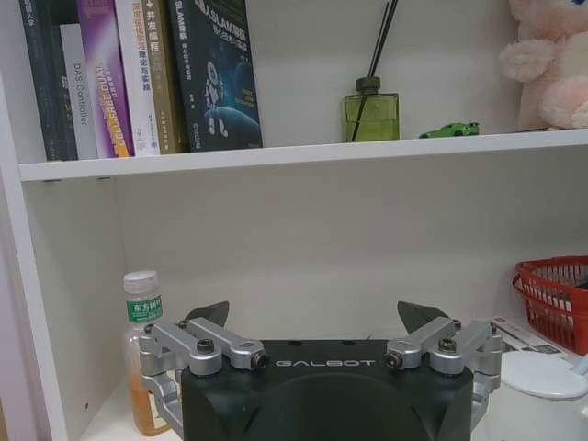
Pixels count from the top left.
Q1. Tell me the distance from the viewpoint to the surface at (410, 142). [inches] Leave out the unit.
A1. 14.7

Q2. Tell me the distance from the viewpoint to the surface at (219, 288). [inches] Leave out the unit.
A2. 26.2

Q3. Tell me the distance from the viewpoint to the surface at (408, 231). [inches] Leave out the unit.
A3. 26.6

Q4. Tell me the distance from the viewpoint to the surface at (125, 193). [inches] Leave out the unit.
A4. 24.8

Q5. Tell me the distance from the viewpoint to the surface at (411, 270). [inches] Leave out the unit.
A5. 27.1

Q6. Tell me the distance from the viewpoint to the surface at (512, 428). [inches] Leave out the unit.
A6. 14.4

